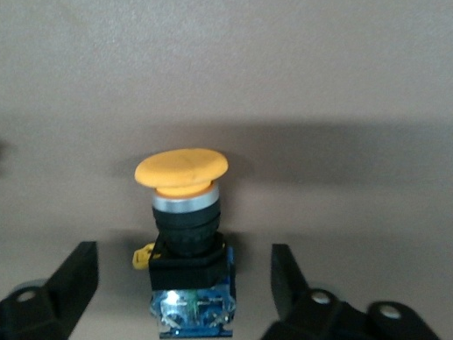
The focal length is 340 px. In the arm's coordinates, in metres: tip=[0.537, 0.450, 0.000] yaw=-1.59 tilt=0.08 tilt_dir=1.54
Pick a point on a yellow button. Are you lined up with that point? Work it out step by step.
Yellow button: at (183, 173)
Spot straight below the gripper: (187, 254)
Gap right in the image ≈ 0.003 m
Gap up in the image ≈ 0.046 m
Image right, in the arm's axes = (cos(yaw), sin(yaw)) = (cos(-1.59), sin(-1.59)) = (-0.019, -1.000)
Image up, in the arm's axes = (-sin(yaw), cos(yaw)) = (1.000, -0.019)
Move = gap right × image right + gap up × image up = 0.003 × (-0.019, -1.000) + 0.046 × (1.000, -0.019) = (0.046, -0.004) m
Target = tip + move = (0.537, 0.450) + (0.046, -0.004) = (0.583, 0.446) m
Distance to move = √(0.046² + (-0.004)²) = 0.046 m
Lined up (within 0.02 m)? 0.046 ≥ 0.02, so no
